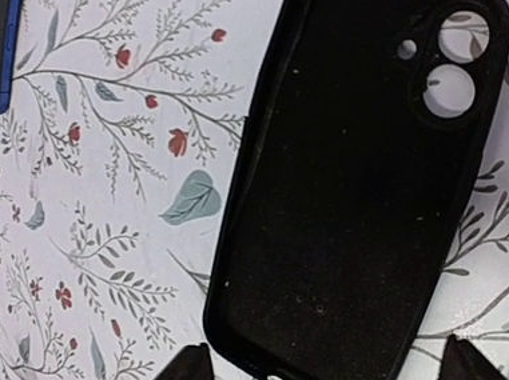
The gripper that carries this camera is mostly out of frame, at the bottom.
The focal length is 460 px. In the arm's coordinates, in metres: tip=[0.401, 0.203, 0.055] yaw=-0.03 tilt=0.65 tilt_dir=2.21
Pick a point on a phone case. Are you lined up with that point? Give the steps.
Phone case: pixel (352, 183)
Where the gripper would land if lowered vertically: (391, 302)
Offset right in the image ≈ -0.013 m
Offset up in the image ≈ 0.039 m
Image right, in the arm's axes = (cos(yaw), sin(yaw)) = (cos(-0.03), sin(-0.03)) = (1.000, -0.030)
Image up, in the arm's axes = (-sin(yaw), cos(yaw)) = (0.030, 1.000)
Move = offset right × image right + offset up × image up = -0.013 × (1.000, -0.030) + 0.039 × (0.030, 1.000) = (-0.012, 0.039) m
Target = tip + move = (0.401, 0.203) + (-0.012, 0.039) = (0.389, 0.242) m
Distance to move = √((-0.012)² + 0.039²) = 0.041 m
Lined up (within 0.02 m)? 0.041 ≥ 0.02, so no
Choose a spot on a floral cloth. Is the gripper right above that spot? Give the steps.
Floral cloth: pixel (55, 222)
Where the gripper would land if lowered vertically: (391, 302)
Offset right in the image ≈ -0.190 m
Offset up in the image ≈ 0.014 m
Image right, in the arm's axes = (cos(yaw), sin(yaw)) = (cos(-0.03), sin(-0.03)) = (1.000, -0.030)
Image up, in the arm's axes = (-sin(yaw), cos(yaw)) = (0.030, 1.000)
Move = offset right × image right + offset up × image up = -0.190 × (1.000, -0.030) + 0.014 × (0.030, 1.000) = (-0.190, 0.020) m
Target = tip + move = (0.401, 0.203) + (-0.190, 0.020) = (0.211, 0.223) m
Distance to move = √((-0.190)² + 0.020²) = 0.191 m
Lined up (within 0.02 m)? 0.191 ≥ 0.02, so no
